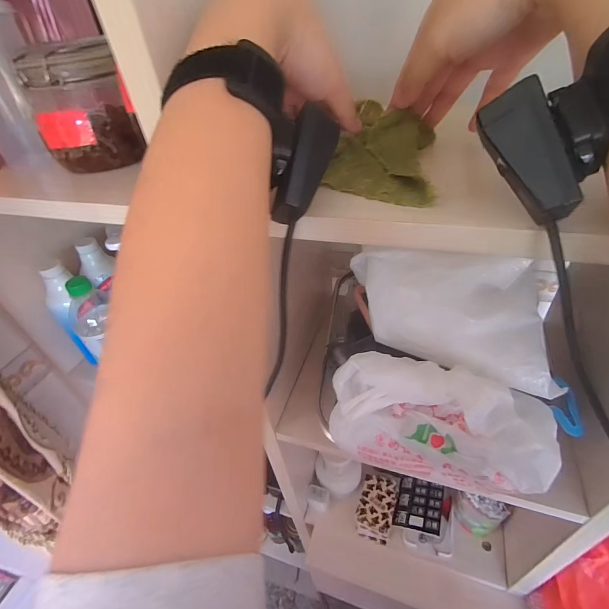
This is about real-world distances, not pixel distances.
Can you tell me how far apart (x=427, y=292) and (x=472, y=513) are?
491 millimetres

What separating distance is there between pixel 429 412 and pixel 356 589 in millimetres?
540

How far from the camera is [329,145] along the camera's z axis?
22.4cm

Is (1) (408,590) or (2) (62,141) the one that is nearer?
(2) (62,141)

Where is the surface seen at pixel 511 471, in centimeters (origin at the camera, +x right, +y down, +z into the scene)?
(16.6, 13.4, 27.8)

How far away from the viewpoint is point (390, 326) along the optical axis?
1.135 feet

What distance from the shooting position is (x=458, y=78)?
0.278 m

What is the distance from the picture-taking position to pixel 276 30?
0.677 feet

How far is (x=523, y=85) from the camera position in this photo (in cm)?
17.6

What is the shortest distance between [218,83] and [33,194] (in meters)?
0.370

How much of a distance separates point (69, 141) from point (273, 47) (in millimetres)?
232

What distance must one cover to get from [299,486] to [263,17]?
0.690 meters

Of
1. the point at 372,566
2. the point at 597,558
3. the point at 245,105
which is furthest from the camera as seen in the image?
the point at 372,566

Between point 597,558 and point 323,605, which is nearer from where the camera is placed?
point 597,558

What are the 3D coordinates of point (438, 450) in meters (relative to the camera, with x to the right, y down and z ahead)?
(0.116, 0.126, 0.298)

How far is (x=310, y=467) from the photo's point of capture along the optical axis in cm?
67.4

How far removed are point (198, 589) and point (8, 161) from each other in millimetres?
469

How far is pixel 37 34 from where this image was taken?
40.4 cm

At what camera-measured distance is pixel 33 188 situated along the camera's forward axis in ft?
1.324

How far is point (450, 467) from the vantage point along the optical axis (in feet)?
0.982

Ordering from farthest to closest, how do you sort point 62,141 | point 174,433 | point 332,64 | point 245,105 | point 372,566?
1. point 372,566
2. point 62,141
3. point 332,64
4. point 245,105
5. point 174,433

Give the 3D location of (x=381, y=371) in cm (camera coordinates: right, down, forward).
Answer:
(7.0, 6.1, 31.5)

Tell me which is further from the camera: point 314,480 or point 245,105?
point 314,480
